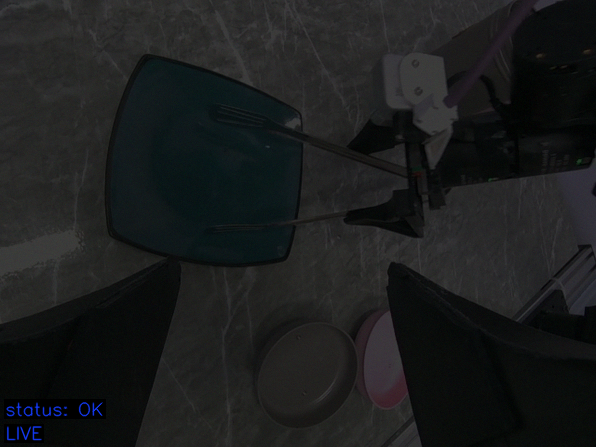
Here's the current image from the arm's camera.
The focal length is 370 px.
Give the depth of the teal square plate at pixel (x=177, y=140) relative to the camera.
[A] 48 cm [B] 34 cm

[B] 34 cm

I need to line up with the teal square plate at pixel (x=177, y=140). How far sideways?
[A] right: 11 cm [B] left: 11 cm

[B] left: 11 cm

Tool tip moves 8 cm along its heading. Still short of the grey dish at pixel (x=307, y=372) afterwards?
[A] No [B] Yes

[A] No

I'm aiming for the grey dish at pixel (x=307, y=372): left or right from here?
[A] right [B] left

[A] right

